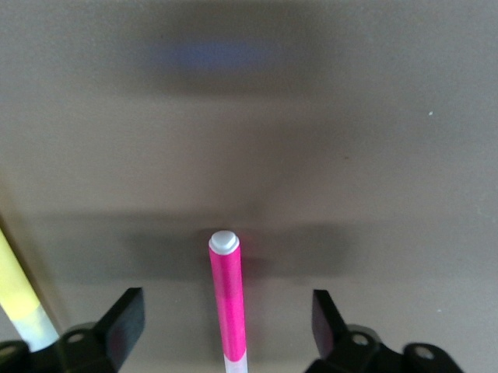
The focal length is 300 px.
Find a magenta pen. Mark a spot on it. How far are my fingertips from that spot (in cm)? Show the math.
Where the fingertips would meet: at (231, 297), depth ≈ 16.4 cm
Magenta pen: at (226, 294), depth ≈ 16.4 cm
Ahead = object depth - fingertip depth = 16.4 - 16.4 = 0.0 cm
Right of the fingertips ≈ -0.3 cm
Down from the fingertips ≈ -0.1 cm
Straight-line distance = √(ahead² + right² + down²) = √(0.0² + (-0.3)² + (-0.1)²) = 0.3 cm
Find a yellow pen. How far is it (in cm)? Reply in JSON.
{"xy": [19, 304], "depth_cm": 16.9}
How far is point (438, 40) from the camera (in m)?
0.114
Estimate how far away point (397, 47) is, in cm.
11.5
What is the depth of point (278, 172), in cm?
14.0
